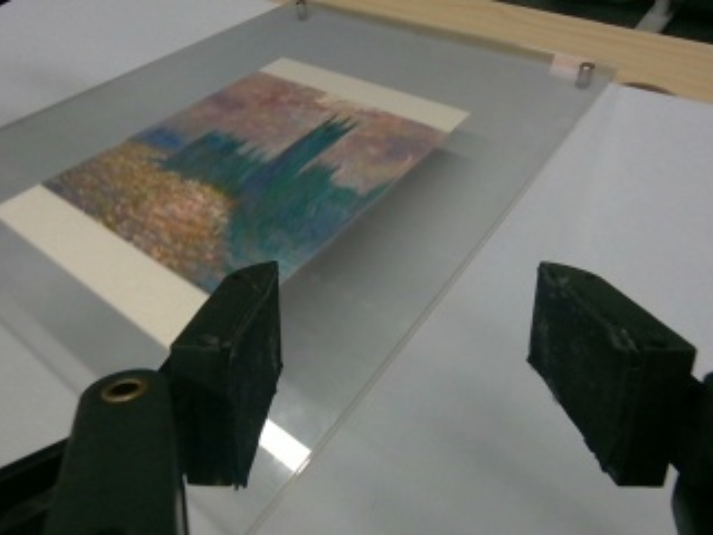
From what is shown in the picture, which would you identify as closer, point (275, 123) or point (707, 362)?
point (707, 362)

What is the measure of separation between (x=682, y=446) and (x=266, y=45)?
366mm

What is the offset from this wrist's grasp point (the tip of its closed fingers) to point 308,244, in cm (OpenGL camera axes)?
(-2.9, 1.5, -6.9)

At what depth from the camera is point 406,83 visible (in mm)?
307

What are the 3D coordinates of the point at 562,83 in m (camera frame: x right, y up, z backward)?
(0.122, 0.108, -0.282)

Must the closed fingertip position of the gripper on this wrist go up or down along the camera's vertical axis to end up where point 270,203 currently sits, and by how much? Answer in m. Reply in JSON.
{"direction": "up", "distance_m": 0.032}

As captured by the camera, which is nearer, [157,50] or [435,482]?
[435,482]

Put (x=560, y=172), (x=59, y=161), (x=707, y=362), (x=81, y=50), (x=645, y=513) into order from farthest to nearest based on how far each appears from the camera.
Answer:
(x=81, y=50)
(x=59, y=161)
(x=560, y=172)
(x=707, y=362)
(x=645, y=513)

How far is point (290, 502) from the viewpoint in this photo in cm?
17.4

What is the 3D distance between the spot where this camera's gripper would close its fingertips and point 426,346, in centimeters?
9.5

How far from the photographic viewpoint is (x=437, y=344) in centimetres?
20.2

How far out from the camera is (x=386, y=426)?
0.607ft

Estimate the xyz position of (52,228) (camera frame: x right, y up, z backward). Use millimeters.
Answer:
(-122, 16, -196)

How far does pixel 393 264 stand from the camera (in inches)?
8.96

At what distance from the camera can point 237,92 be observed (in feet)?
0.89

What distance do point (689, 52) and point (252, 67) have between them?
0.977 ft

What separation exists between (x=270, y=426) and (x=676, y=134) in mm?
243

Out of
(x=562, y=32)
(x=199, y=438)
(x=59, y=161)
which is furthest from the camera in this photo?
(x=562, y=32)

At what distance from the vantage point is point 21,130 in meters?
0.34

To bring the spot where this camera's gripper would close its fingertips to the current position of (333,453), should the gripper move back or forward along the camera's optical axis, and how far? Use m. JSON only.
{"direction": "forward", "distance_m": 0.070}

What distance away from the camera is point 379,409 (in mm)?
190

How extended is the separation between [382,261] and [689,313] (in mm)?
129

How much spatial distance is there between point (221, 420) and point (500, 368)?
14.4 cm

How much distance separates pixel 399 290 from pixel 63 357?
6.20 inches

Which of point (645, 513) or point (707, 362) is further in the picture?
point (707, 362)

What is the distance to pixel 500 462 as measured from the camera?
17.2 cm

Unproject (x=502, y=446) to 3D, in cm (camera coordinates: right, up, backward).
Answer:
(5.3, -6.5, -17.5)
